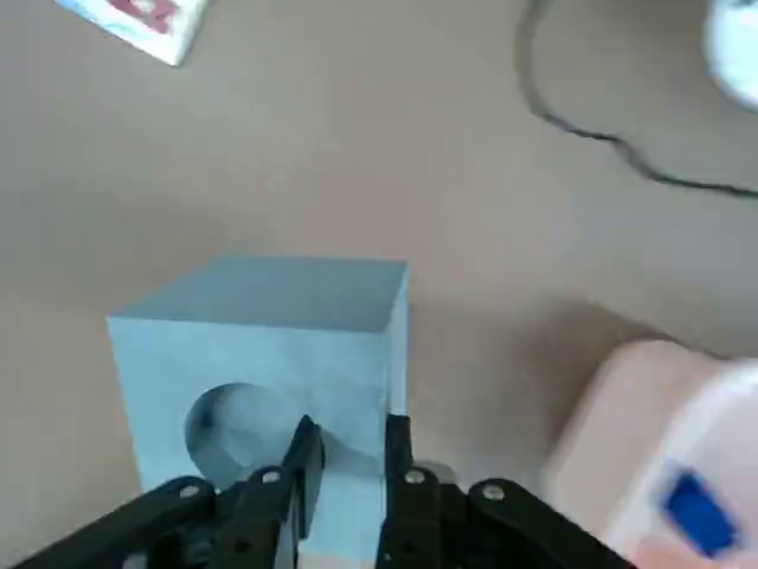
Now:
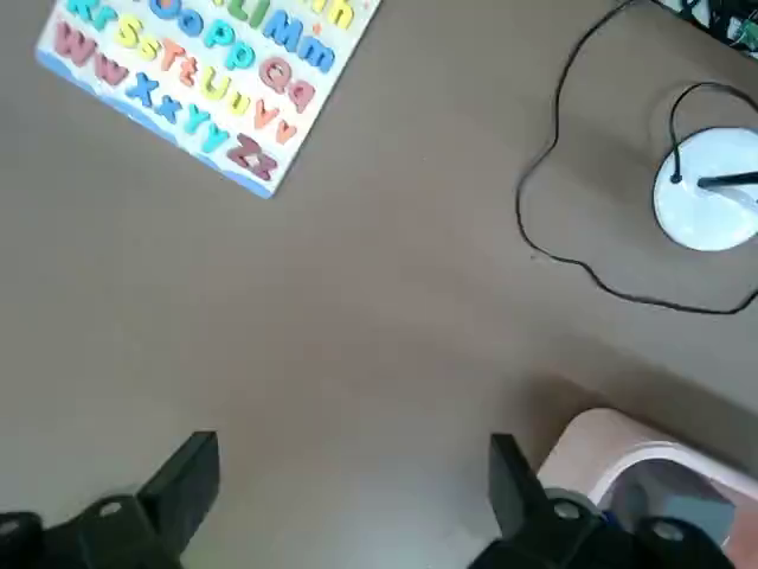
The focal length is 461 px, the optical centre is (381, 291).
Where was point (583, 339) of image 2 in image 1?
[620, 247]
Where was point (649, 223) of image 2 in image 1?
[704, 76]
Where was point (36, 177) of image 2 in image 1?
out of view
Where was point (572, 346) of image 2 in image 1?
[606, 257]
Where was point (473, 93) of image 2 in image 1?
out of view
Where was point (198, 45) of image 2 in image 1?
out of view
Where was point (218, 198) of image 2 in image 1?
[102, 66]
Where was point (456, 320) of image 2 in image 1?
[446, 228]
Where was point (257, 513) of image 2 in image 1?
hidden
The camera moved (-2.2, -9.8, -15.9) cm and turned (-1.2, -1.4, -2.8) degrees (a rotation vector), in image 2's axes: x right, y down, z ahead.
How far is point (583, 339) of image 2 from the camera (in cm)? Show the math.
In image 1: (620, 247)
Lens distortion: small
Corrected for the turn = (620, 247) rotated by (1.2, 1.4, 2.8) degrees = (637, 249)
Disparity in y = 249 - 339 = -90 px
Pixels from centre = 249 - 291 = -42 px
Depth = (focal length * move down - pixels from centre * move ahead) / disparity = (461 * (-9.8) - (-42) * (-15.9)) / (-90) = (-4517.8 - 667.8) / (-90) = -5185.6 / (-90) = 57.6 cm
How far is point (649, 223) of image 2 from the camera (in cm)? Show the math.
In image 1: (704, 76)
Lens distortion: small
Corrected for the turn = (704, 76) rotated by (1.2, 1.4, 2.8) degrees = (735, 77)
Disparity in y = 77 - 223 = -146 px
Pixels from centre = 77 - 291 = -214 px
Depth = (focal length * move down - pixels from centre * move ahead) / disparity = (461 * (-9.8) - (-214) * (-15.9)) / (-146) = (-4517.8 - 3402.6) / (-146) = -7920.4 / (-146) = 54.2 cm
